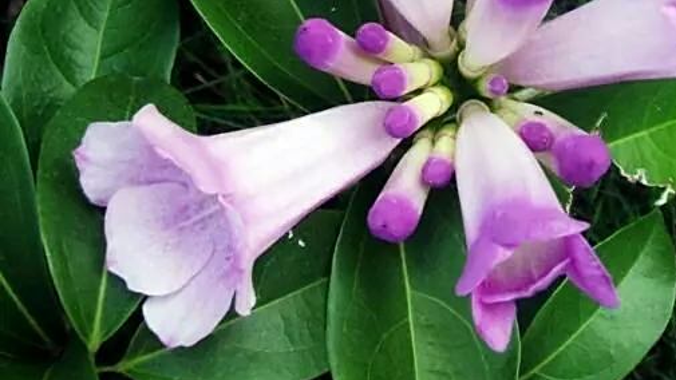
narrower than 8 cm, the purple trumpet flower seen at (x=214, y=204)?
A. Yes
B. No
A. Yes
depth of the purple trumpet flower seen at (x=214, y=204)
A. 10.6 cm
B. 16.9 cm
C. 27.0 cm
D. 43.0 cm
D. 43.0 cm
